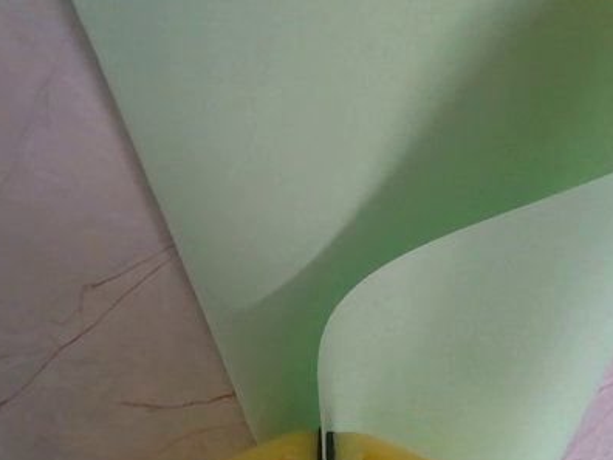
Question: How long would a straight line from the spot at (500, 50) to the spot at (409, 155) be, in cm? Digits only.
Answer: 2.3

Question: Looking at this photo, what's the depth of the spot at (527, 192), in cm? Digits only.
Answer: 10.5

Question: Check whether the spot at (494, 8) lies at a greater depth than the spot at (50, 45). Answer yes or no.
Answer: Yes

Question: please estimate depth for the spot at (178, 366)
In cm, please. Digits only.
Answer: 8.3

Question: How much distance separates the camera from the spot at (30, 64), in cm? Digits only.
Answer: 6.5

